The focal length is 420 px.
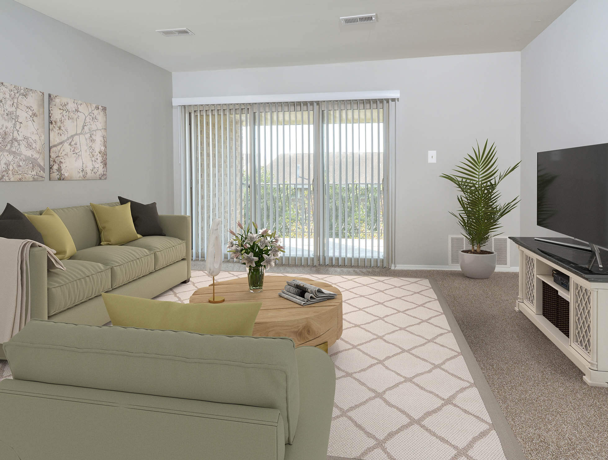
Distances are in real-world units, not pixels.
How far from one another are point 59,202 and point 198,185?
86.7 inches

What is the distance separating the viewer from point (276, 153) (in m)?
5.73

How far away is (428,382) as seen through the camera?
238 centimetres

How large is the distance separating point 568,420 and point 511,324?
1.40m

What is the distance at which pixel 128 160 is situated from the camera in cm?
499

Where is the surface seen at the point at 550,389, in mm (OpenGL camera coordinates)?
(1321, -856, -2270)

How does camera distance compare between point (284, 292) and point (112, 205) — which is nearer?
point (284, 292)

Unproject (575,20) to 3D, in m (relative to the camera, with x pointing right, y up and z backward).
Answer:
(2.30, 1.77, -3.59)

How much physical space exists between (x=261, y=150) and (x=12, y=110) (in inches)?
116

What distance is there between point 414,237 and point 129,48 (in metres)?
4.06

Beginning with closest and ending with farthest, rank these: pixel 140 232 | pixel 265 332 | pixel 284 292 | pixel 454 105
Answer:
pixel 265 332
pixel 284 292
pixel 140 232
pixel 454 105

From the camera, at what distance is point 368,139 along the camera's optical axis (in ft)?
17.9

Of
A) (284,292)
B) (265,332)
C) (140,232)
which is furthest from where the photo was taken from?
(140,232)

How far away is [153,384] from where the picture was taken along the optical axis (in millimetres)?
850

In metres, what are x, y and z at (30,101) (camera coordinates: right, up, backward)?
(-2.32, 1.09, -3.60)

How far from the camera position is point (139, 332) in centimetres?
92

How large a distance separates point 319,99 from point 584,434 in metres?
4.53

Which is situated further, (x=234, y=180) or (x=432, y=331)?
(x=234, y=180)

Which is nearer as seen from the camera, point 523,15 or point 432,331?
point 432,331

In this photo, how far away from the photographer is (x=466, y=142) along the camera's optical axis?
522cm

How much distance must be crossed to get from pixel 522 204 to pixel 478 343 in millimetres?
2743

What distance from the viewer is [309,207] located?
18.7 ft

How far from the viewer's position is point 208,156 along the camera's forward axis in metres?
5.95
